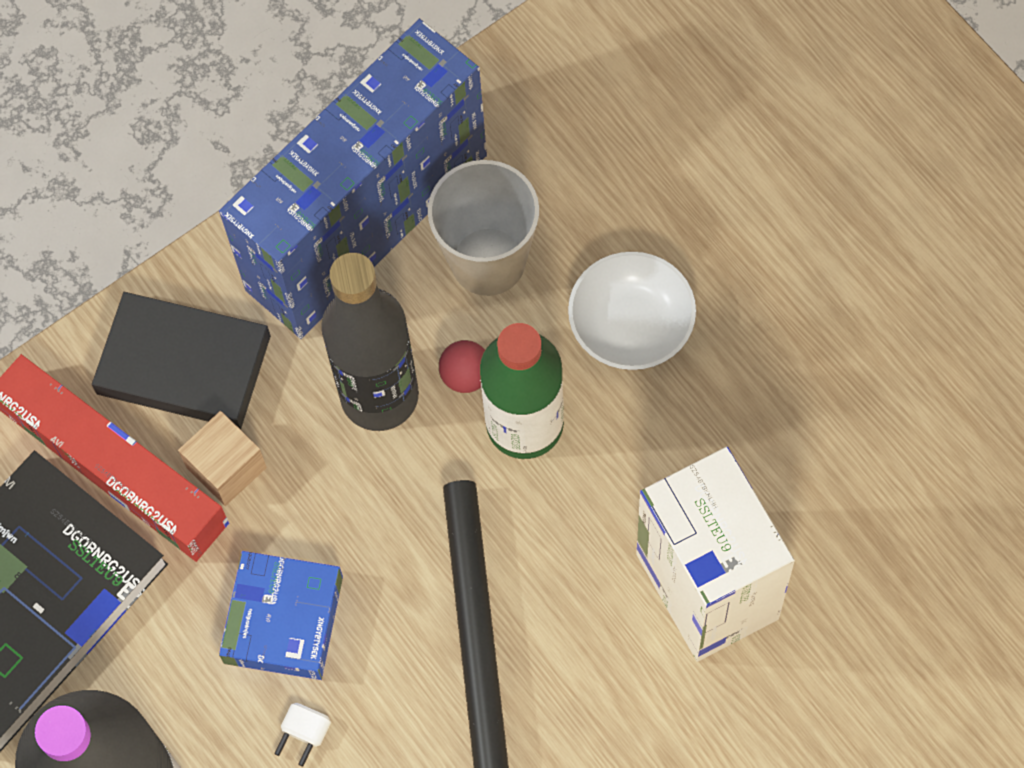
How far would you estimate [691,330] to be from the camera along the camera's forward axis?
1874 millimetres

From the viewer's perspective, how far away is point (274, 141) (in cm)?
264.3

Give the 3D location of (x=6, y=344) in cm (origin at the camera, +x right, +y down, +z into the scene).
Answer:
(-51.9, -4.1, 257.0)

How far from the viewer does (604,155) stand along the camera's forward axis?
195.3 centimetres

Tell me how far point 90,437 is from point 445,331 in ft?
0.916

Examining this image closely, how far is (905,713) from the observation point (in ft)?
5.875

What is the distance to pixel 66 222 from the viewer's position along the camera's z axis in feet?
8.586

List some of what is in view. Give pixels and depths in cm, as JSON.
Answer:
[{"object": "box", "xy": [281, 615], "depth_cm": 180.1}, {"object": "ball", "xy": [461, 366], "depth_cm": 185.3}]

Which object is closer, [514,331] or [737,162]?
[514,331]

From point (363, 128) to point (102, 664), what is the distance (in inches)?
17.05

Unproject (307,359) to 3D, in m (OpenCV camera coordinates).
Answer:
(-0.155, -0.019, 1.900)

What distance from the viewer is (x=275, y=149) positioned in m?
2.640

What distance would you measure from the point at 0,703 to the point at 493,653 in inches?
13.95

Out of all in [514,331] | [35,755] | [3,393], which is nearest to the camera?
[35,755]

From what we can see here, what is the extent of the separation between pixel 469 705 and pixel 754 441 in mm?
294

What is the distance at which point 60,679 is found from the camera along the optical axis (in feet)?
5.947

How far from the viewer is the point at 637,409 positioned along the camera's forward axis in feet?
6.162

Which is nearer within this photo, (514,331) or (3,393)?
(514,331)
